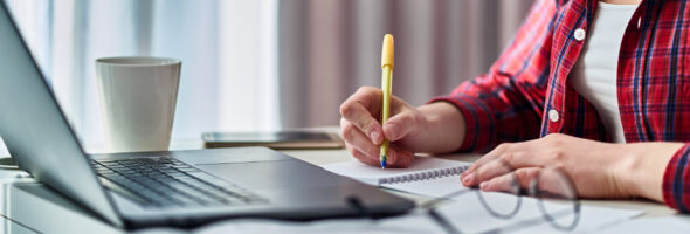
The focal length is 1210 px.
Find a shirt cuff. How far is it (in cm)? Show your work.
Pixel: (473, 122)
Opposite edges: (457, 95), (488, 149)
Apparent size = √((488 − 457)² + (149 − 95)²) = 62 px
True size ≈ 7.7 cm
Depth = focal length × true size ÷ apparent size = 1210 × 7.7 ÷ 62 = 150.3 cm
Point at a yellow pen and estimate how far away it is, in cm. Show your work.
Pixel: (386, 90)
Opposite edges: (384, 167), (388, 34)
Apparent size = √((388 − 384)² + (167 − 34)²) = 133 px
True size ≈ 14.5 cm
Depth = focal length × true size ÷ apparent size = 1210 × 14.5 ÷ 133 = 131.9 cm
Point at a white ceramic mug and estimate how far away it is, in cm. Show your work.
Pixel: (138, 101)
Opposite edges: (137, 150), (139, 56)
Apparent size = √((139 − 137)² + (150 − 56)²) = 94 px
True size ≈ 10.5 cm
Depth = focal length × true size ÷ apparent size = 1210 × 10.5 ÷ 94 = 135.2 cm
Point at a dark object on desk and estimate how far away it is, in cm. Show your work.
Pixel: (274, 139)
Opposite edges: (201, 137), (342, 140)
Apparent size = √((342 − 201)² + (140 − 137)²) = 141 px
True size ≈ 17.3 cm
Depth = focal length × true size ÷ apparent size = 1210 × 17.3 ÷ 141 = 148.5 cm
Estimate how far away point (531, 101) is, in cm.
155.2
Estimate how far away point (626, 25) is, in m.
1.397
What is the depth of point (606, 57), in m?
1.408
